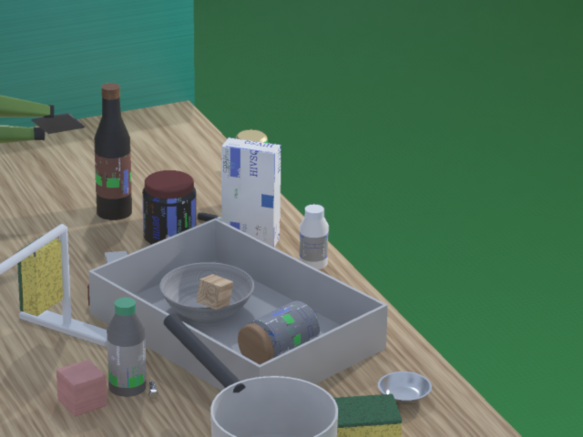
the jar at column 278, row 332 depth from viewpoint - 2.92 m.
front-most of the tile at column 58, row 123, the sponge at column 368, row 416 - The sponge.
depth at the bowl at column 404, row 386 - 2.91 m.
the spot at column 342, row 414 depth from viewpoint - 2.78 m.
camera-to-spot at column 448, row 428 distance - 2.82 m.
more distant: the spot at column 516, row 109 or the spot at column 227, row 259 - The spot at column 516, row 109.
